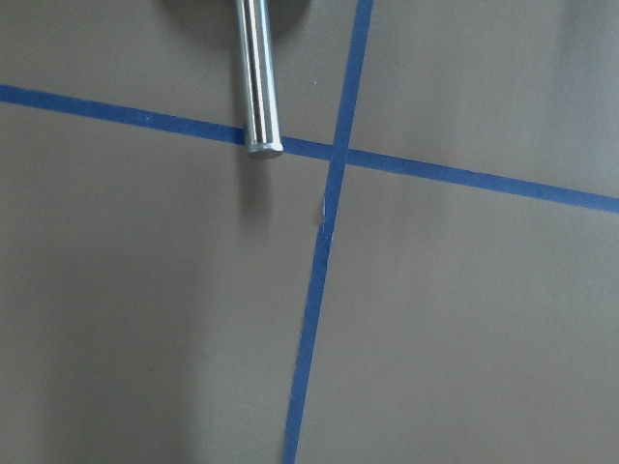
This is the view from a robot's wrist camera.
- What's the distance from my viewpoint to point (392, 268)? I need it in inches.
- 11.2 in
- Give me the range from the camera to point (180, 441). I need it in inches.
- 10.8 in
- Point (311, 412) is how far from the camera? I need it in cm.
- 28.3 cm
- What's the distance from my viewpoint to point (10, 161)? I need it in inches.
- 10.2 in
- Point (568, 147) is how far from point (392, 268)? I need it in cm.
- 14.2 cm
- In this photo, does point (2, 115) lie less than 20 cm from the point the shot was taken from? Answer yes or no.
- no
